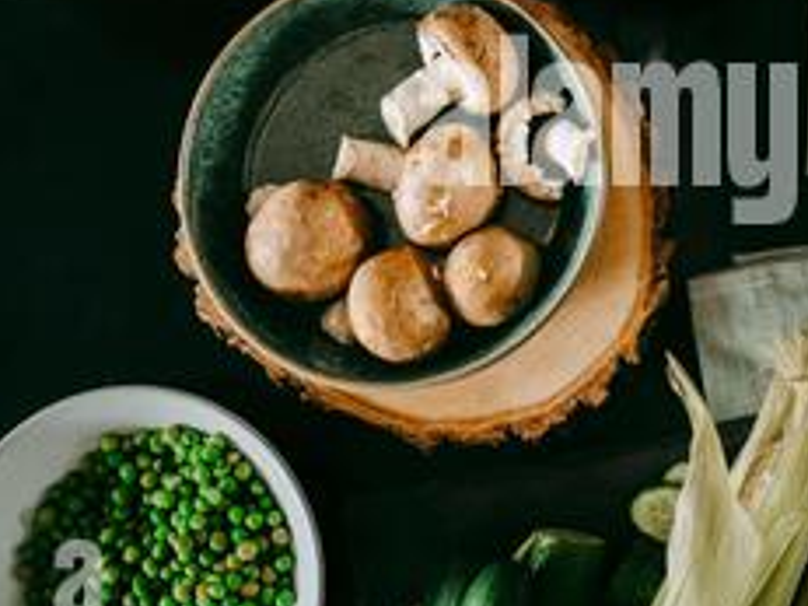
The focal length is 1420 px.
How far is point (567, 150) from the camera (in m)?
0.82
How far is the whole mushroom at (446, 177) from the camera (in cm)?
81.7
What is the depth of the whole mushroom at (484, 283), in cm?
80.9
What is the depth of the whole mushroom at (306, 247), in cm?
80.9
